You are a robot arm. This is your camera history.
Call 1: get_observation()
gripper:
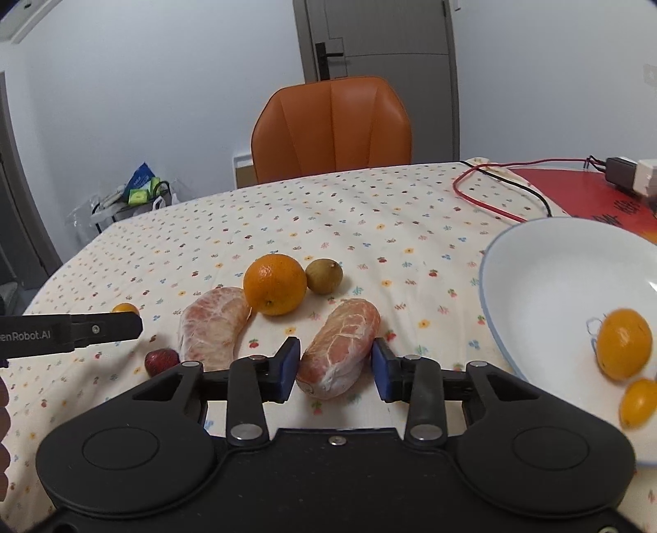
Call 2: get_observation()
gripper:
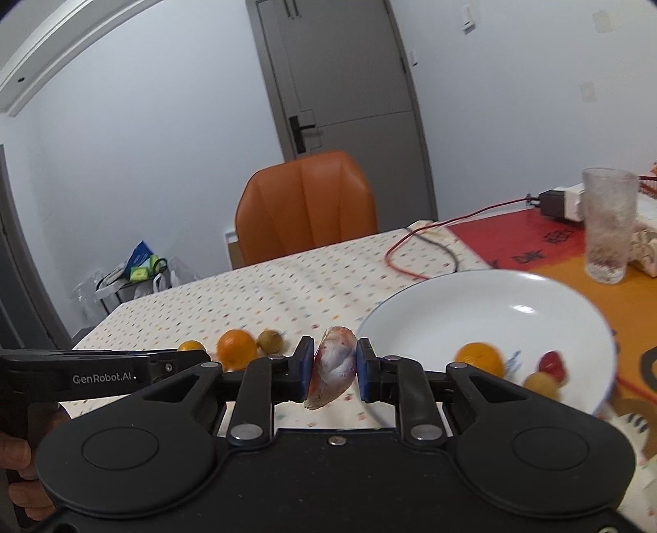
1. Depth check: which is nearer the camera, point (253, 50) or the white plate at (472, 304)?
the white plate at (472, 304)
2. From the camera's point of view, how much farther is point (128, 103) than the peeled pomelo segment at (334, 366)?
54.5 inches
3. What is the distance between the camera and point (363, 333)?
9.8 inches
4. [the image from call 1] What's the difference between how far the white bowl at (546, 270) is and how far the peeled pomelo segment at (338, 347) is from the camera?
2.2 inches
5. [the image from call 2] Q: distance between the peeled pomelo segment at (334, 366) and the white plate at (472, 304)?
8.1 inches
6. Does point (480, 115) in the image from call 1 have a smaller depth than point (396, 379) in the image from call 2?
nope
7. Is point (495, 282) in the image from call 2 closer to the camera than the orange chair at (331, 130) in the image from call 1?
yep
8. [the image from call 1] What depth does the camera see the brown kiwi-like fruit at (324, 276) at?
8.5 inches
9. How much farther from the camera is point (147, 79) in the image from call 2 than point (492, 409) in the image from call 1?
55.3 inches
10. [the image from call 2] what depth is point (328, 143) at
69.8 inches
